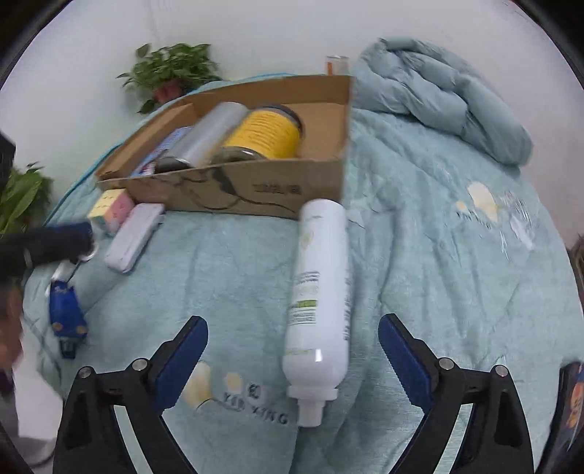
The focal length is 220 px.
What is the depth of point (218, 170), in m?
0.21
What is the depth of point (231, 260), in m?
0.22
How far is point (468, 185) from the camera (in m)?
0.24
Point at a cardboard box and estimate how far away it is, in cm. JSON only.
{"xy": [266, 186], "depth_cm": 21.9}
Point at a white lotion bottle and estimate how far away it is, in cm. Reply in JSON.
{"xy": [315, 362], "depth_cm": 13.0}
